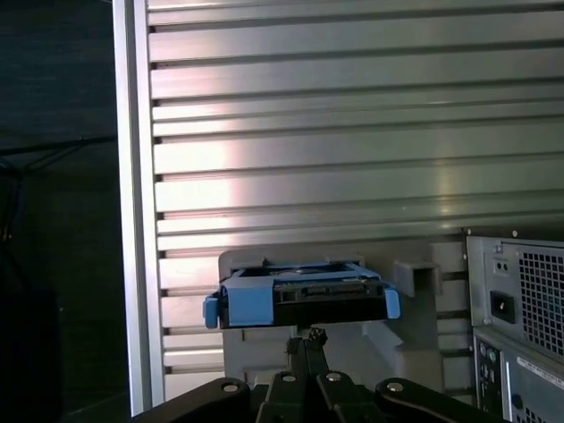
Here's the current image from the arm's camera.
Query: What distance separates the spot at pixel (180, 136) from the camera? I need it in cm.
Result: 37.2 centimetres
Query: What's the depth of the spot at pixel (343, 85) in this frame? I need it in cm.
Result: 37.1 centimetres
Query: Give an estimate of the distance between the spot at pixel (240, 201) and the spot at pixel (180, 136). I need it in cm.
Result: 9.4 centimetres
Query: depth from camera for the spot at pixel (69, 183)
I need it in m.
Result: 1.196 metres
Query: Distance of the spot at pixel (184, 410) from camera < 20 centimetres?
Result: yes
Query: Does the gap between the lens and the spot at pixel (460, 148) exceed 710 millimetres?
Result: no
